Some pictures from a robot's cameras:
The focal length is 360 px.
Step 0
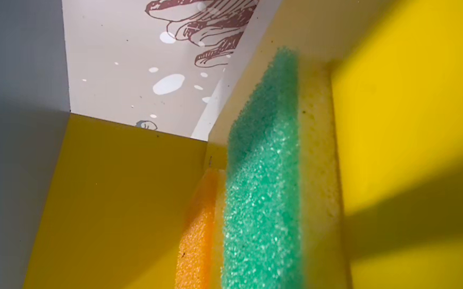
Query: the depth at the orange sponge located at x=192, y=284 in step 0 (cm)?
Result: 21.6 centimetres
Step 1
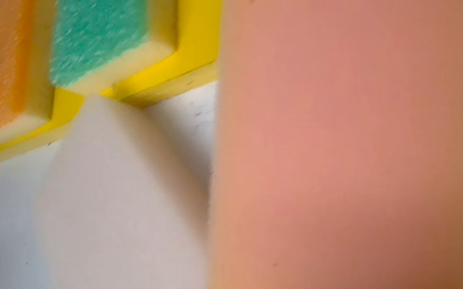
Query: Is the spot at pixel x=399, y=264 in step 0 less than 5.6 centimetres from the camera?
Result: no
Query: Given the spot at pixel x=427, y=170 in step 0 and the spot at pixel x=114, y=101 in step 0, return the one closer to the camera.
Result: the spot at pixel x=427, y=170 in step 0
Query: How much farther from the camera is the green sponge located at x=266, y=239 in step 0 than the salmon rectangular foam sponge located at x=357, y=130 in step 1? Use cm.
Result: 4.4 centimetres
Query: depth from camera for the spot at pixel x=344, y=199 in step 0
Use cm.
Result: 11.5 centimetres
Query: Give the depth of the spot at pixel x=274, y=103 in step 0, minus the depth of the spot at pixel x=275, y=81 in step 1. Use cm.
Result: 4.1 centimetres
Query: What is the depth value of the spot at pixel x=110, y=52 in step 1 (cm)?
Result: 16.9 centimetres
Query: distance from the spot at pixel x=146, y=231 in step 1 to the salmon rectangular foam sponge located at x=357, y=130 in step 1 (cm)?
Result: 9.3 centimetres
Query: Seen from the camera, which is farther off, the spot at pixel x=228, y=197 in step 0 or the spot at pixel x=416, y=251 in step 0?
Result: the spot at pixel x=228, y=197 in step 0
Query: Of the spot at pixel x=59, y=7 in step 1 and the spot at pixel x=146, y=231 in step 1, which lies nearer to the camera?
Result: the spot at pixel x=146, y=231 in step 1
